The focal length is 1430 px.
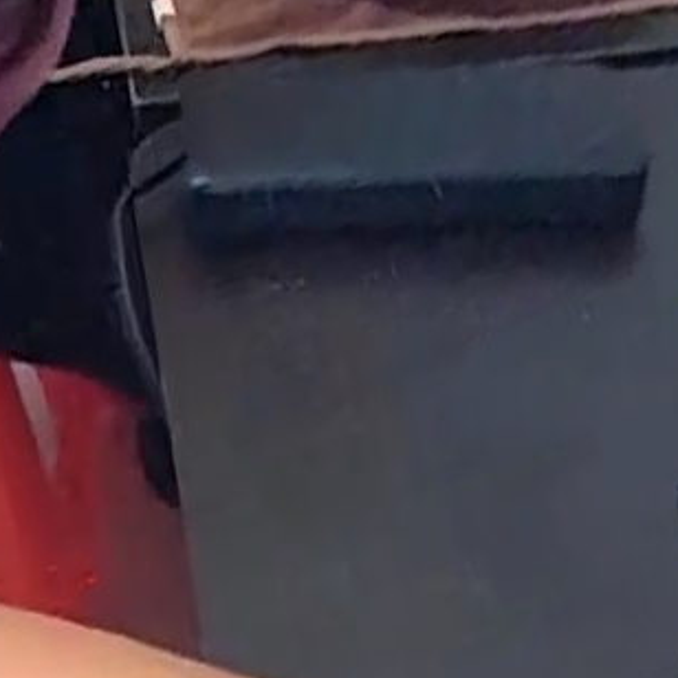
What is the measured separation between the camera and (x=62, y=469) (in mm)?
1036

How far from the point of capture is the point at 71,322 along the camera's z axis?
36.77 inches

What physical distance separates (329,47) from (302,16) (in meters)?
0.02

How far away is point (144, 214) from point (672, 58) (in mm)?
239

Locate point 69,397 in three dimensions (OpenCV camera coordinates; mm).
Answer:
(-187, 40, 991)

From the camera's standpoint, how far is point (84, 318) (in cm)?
92.9

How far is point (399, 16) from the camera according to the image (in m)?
0.59

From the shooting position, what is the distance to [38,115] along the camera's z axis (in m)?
0.83

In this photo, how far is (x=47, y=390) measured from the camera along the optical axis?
984mm

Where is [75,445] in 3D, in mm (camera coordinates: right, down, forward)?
(-189, 76, 1025)

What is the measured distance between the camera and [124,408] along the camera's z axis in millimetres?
1009

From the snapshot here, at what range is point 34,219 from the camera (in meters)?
0.86

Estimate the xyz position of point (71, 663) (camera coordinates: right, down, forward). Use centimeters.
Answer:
(-5.3, 6.4, 28.2)

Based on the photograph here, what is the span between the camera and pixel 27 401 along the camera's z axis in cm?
99.4
